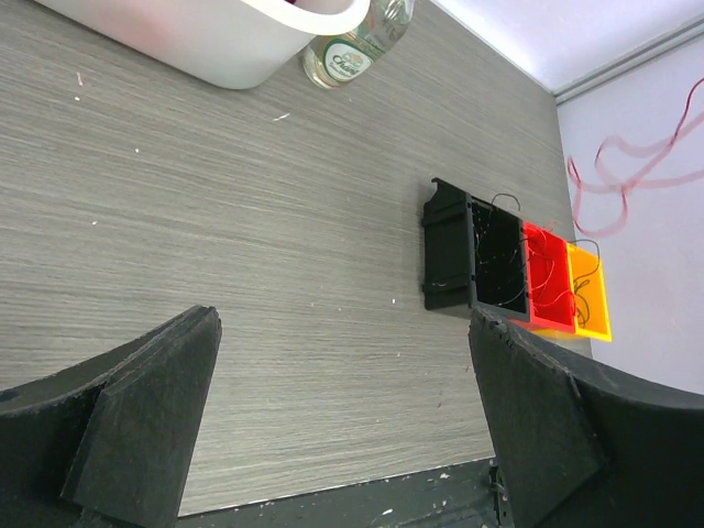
The depth at the surface at (342, 369) is 17.4 inches.
Looking through the camera, the surface at (340, 311) is about 17.9 inches away.
As far as I can tell, the surface at (239, 371) is 14.7 inches from the camera.
The depth of the surface at (118, 197) is 13.4 inches.
The Euclidean distance from the surface at (568, 476) to the surface at (340, 311) measures 14.8 inches.
Looking at the surface at (151, 448) and the surface at (385, 437), the camera sits closer to the surface at (151, 448).
The actual distance between the surface at (151, 448) and the surface at (342, 369) is close to 13.8 inches.
